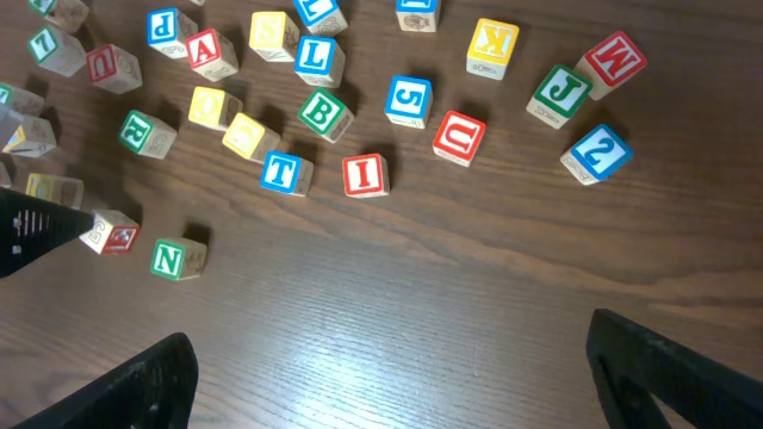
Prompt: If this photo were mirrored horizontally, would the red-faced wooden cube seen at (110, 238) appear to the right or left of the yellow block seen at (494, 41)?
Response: right

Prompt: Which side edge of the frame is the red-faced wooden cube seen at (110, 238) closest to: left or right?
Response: left

